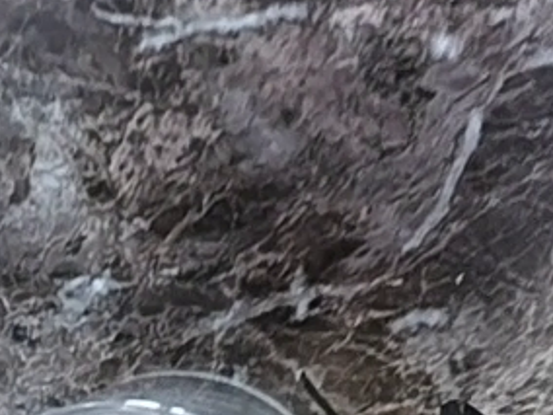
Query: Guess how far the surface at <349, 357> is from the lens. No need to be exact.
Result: 7 in
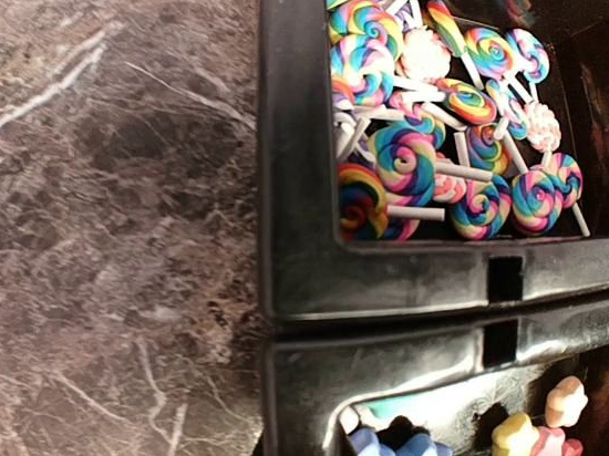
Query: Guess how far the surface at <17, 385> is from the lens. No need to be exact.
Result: 5 in
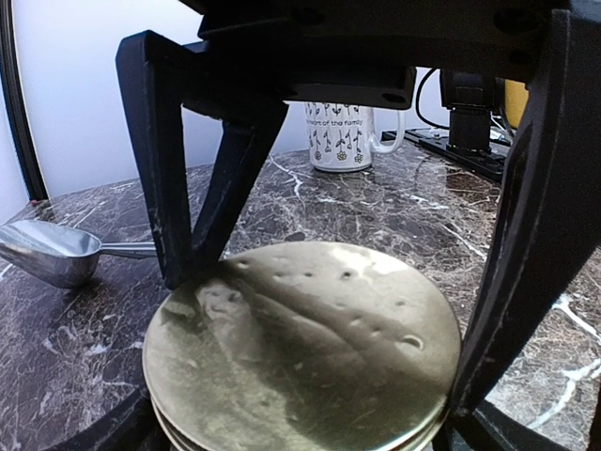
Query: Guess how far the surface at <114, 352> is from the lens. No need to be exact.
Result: 6 in
